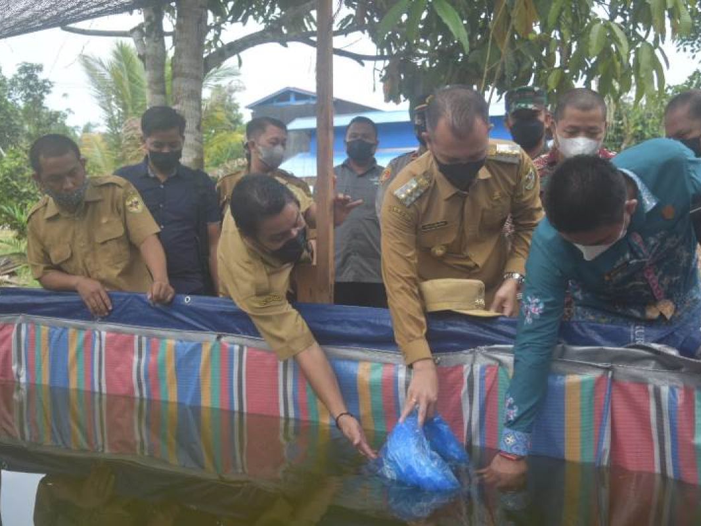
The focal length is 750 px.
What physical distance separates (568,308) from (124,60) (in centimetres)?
1456

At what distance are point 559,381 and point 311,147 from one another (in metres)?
13.8

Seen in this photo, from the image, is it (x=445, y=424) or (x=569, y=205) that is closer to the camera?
(x=569, y=205)

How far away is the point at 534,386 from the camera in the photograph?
244cm

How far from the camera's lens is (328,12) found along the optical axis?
123 inches

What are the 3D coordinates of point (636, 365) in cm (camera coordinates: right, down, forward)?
(95, 34, 247)

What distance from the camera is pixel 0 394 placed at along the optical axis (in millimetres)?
3840

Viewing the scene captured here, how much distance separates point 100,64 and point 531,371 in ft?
50.8

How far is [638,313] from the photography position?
258cm

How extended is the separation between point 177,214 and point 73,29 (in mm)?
2223

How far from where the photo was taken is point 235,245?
307 cm

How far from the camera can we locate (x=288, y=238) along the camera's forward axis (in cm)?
297

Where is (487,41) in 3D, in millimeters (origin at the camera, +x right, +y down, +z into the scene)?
(757, -1224, 4117)

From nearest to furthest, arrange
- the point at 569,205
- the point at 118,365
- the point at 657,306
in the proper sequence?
the point at 569,205 < the point at 657,306 < the point at 118,365

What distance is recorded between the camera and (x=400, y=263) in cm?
273

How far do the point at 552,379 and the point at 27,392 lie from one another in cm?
268

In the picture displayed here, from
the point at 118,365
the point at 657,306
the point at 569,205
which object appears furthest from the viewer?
the point at 118,365

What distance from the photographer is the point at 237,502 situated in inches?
97.7

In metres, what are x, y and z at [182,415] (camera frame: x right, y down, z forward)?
(-0.76, 0.68, 3.36)

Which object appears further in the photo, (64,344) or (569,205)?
(64,344)

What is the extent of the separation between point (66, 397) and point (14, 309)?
65cm

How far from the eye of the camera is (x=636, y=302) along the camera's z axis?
2581 mm
